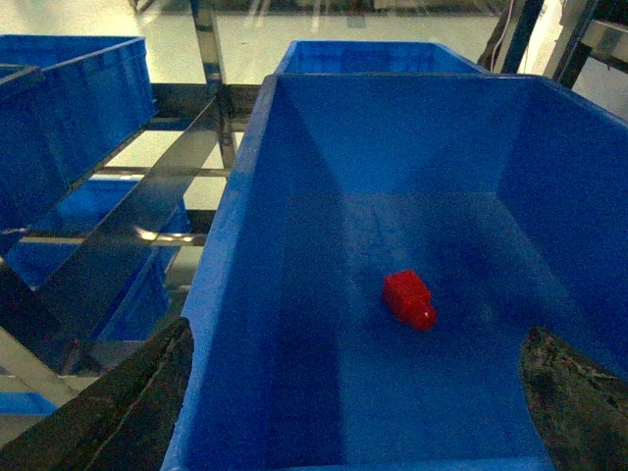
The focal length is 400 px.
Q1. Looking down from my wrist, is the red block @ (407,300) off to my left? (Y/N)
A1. N

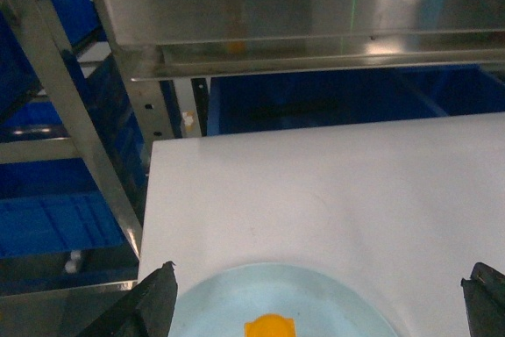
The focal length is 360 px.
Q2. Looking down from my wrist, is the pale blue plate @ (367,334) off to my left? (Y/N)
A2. N

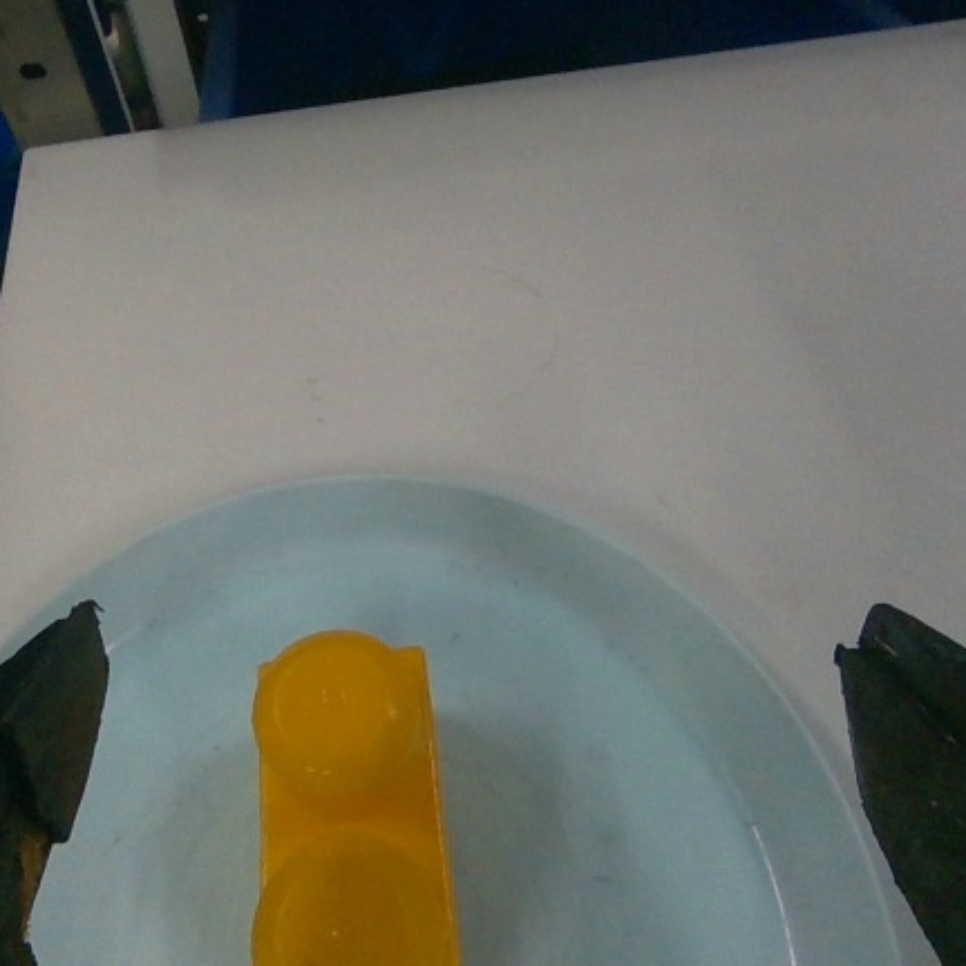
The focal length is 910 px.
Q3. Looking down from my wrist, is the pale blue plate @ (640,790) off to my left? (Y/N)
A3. N

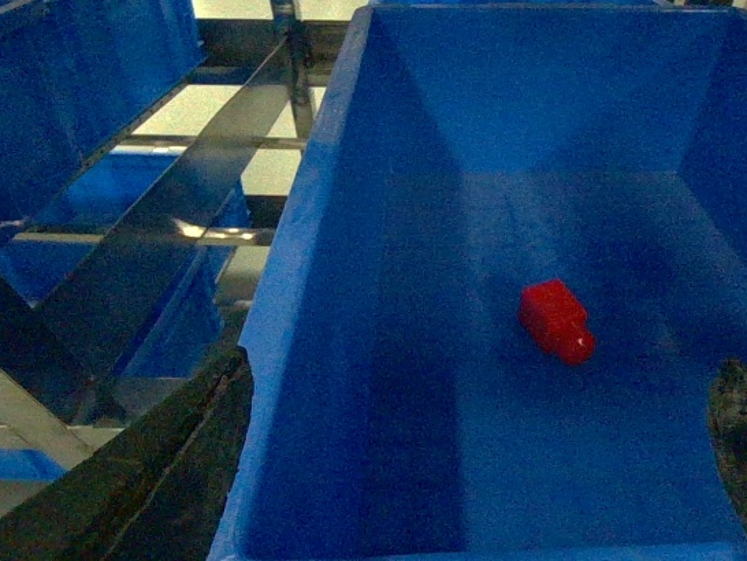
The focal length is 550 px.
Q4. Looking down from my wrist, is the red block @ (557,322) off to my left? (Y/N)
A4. N

